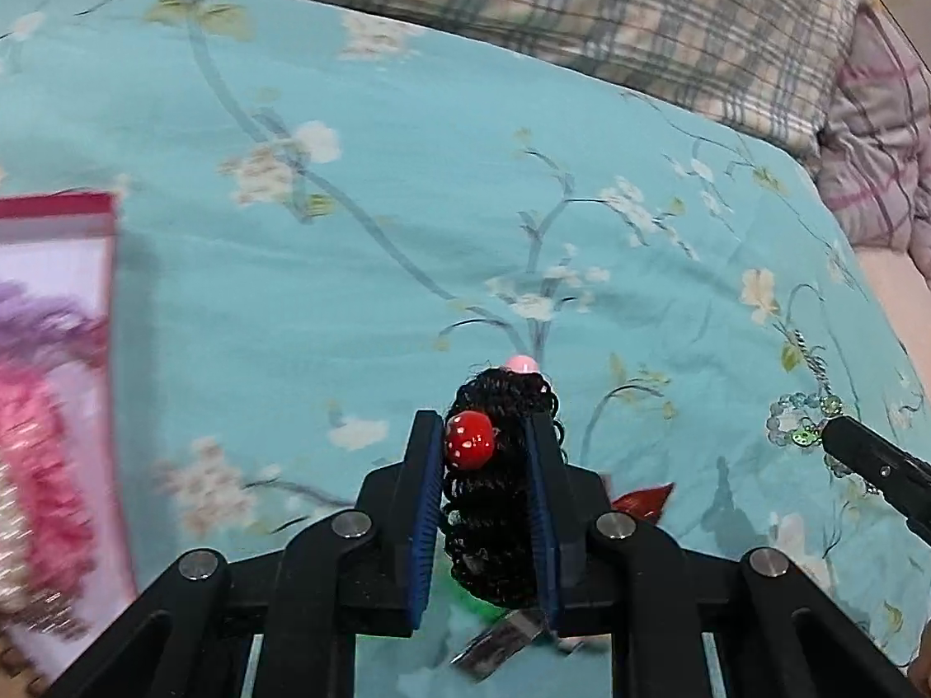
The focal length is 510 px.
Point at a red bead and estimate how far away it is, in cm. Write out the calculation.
Position in the image: (471, 439)
Edge pixels: (470, 410), (470, 470)
Size in pixels = 470 − 410 = 60 px
Actual size ≈ 1.4 cm
Distance from the camera = focal length × actual size ÷ size in pixels = 510 × 1.4 ÷ 60 = 11.9 cm
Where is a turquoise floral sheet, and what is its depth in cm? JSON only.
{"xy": [361, 208], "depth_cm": 28.9}
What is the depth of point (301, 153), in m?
0.285
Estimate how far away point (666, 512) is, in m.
0.241
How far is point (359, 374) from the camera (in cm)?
24.6
